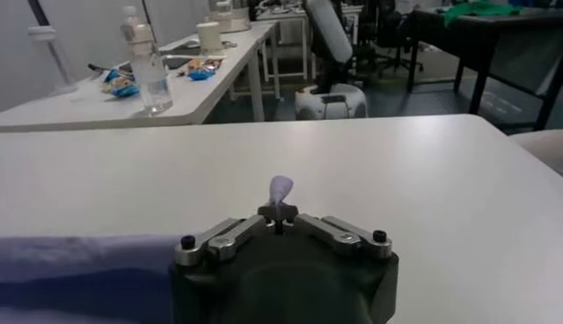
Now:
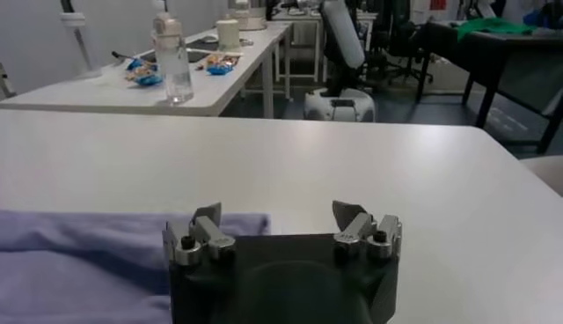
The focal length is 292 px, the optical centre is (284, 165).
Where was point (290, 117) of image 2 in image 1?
[281, 118]
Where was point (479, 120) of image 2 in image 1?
[473, 105]
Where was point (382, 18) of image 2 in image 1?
[367, 10]
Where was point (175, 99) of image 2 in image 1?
[153, 109]
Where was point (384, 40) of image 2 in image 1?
[371, 31]
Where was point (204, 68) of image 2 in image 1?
[185, 74]
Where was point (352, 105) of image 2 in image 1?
[343, 100]
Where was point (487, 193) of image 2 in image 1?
[493, 187]
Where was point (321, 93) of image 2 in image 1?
[311, 91]
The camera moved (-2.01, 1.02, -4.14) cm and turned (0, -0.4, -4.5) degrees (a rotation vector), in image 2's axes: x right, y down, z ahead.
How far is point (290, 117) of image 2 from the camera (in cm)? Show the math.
Match in image 1: (281, 118)
Lens distortion: small
With the camera's turn undone = (281, 118) rotated by (0, 0.4, 4.5) degrees = (287, 118)
Disparity in x = 287 − 290 = -3 px, too small to triangulate
Depth ≈ 275.6 cm
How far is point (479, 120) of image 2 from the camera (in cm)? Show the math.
Match in image 1: (473, 105)
Lens distortion: small
With the camera's turn undone = (473, 105) rotated by (0, 0.4, 4.5) degrees = (480, 120)
Disparity in x = 480 − 479 = 1 px, too small to triangulate
Depth ≈ 194.9 cm
